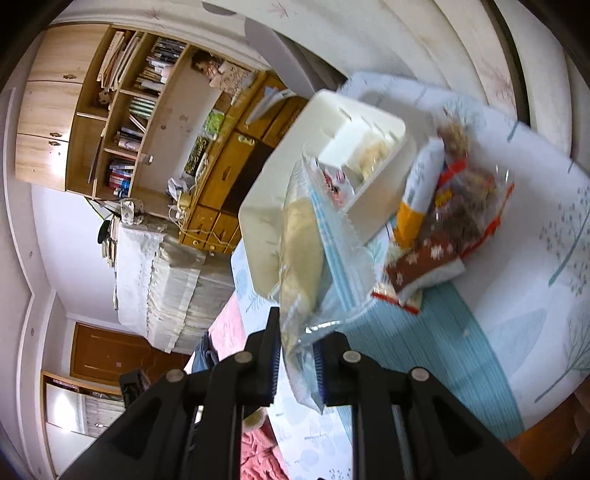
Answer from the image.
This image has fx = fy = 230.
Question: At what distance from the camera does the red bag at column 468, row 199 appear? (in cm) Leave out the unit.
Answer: 16.9

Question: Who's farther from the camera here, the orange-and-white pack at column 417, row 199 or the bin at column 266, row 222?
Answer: bin

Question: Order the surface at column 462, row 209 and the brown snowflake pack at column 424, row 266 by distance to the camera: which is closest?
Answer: surface at column 462, row 209

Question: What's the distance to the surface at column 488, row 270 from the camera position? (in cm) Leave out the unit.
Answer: 17.1

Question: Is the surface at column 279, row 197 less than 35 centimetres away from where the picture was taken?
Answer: No

